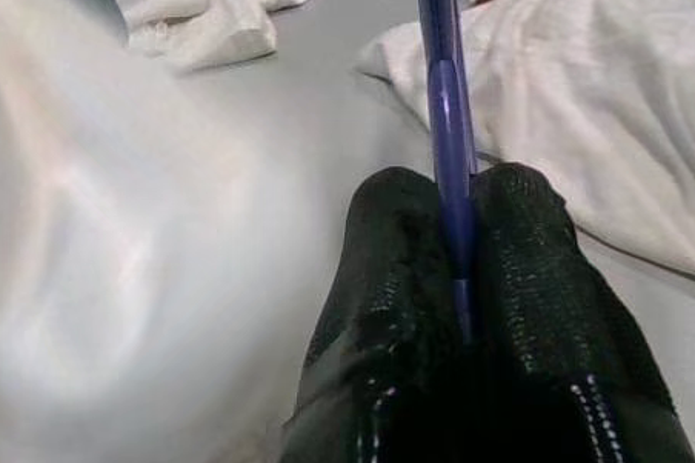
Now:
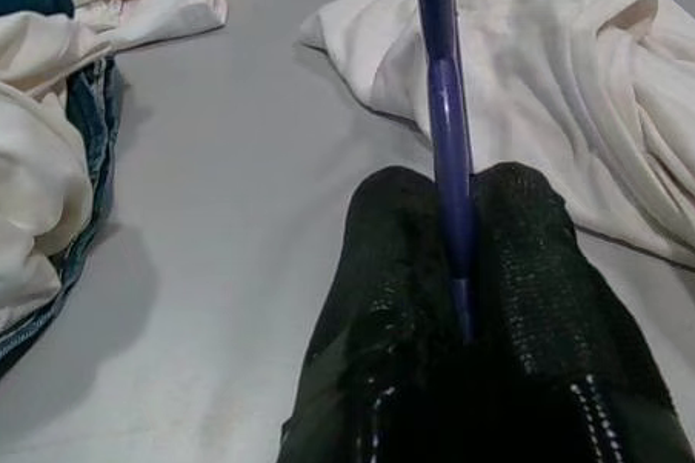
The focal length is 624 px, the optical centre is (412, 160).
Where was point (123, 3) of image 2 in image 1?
[169, 28]
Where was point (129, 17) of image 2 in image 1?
[178, 42]
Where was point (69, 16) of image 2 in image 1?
[126, 41]
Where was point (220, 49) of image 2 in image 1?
[275, 77]
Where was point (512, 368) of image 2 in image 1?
on the gripper
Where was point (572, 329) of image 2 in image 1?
on the gripper
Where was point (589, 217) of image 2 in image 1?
out of view
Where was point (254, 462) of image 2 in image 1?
out of view
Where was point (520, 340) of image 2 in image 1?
on the gripper
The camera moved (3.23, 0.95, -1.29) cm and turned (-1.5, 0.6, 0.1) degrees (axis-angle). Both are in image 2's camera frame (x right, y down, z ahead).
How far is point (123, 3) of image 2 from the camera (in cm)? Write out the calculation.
Match in image 1: (169, 28)
Lens distortion: small
With the camera's turn undone = (169, 28) rotated by (1.5, -0.6, -0.1) degrees = (160, 11)
Disparity in x = 160 - 123 = 37 px
Pixels from centre = 160 - 412 = -252 px
Depth = (focal length · move right - pixels from centre · move ahead) / disparity = (624 · 3.23 - (-252) · (-1.29)) / 37 = (2015.52 - 325.08) / 37 = 1690.44 / 37 = 45.7 cm
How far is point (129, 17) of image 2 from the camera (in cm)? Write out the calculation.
Match in image 1: (178, 42)
Lens distortion: small
With the camera's turn undone = (178, 42) rotated by (1.5, -0.6, -0.1) degrees = (169, 25)
Disparity in x = 169 - 129 = 40 px
Pixels from centre = 169 - 412 = -243 px
Depth = (focal length · move right - pixels from centre · move ahead) / disparity = (624 · 3.23 - (-243) · (-1.29)) / 40 = (2015.52 - 313.47) / 40 = 1702.05 / 40 = 42.6 cm
